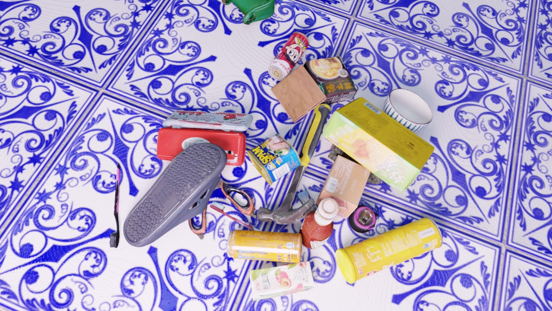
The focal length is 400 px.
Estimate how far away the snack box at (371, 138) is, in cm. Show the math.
Edge pixels: (333, 112), (420, 172)
Physical span parallel to the image plane ≈ 23.0 cm
Span in the image = √((420 - 333)² + (172 - 112)²) = 106 px
Depth = focal length × physical span / span in the image = 400 × 23.0 / 106 = 86.8 cm
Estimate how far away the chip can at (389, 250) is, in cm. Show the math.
Edge pixels: (339, 269), (438, 228)
Physical span parallel to the image plane ≈ 22.2 cm
Span in the image = √((438 - 339)² + (269 - 228)²) = 107 px
Depth = focal length × physical span / span in the image = 400 × 22.2 / 107 = 83.0 cm
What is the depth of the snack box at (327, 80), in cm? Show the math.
Edge pixels: (320, 58), (343, 101)
Physical span parallel to the image plane ≈ 12.3 cm
Span in the image = √((343 - 320)² + (101 - 58)²) = 49 px
Depth = focal length × physical span / span in the image = 400 × 12.3 / 49 = 100.4 cm
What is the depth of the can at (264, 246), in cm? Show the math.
Edge pixels: (227, 244), (301, 248)
Physical span parallel to the image plane ≈ 14.9 cm
Span in the image = √((301 - 227)² + (248 - 244)²) = 74 px
Depth = focal length × physical span / span in the image = 400 × 14.9 / 74 = 80.5 cm
